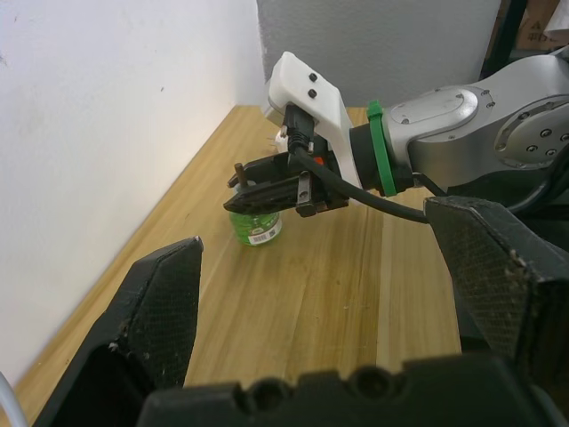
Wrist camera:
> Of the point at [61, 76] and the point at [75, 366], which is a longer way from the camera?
That's the point at [61, 76].
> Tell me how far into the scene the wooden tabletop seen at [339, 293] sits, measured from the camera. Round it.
0.28 m from the camera.
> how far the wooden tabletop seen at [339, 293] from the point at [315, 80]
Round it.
Estimated: 0.16 m.
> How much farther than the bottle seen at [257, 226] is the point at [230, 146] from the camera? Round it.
Around 0.17 m, I think.
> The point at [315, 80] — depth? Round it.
The point at [315, 80] sits about 0.23 m away.
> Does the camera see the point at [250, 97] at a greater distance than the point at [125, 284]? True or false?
true
